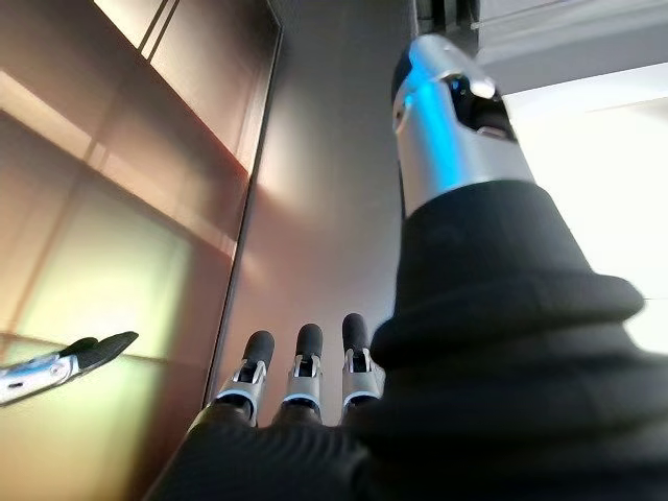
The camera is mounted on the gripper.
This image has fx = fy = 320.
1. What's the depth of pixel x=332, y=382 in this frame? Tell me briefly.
In camera coordinates, pixel x=332, y=382 has a depth of 95.8 centimetres.
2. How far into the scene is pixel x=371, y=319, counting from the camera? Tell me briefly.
The distance between the lens and pixel x=371, y=319 is 99.1 centimetres.
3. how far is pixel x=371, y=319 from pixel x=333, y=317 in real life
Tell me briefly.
The distance of pixel x=333, y=317 from pixel x=371, y=319 is about 12.6 centimetres.
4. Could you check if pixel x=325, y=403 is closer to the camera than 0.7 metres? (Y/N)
N.
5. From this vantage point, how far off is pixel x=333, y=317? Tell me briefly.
The z-distance from the camera to pixel x=333, y=317 is 104.1 centimetres.
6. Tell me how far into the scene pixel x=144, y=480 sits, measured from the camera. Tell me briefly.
Seen from the camera, pixel x=144, y=480 lies at a depth of 86.9 centimetres.
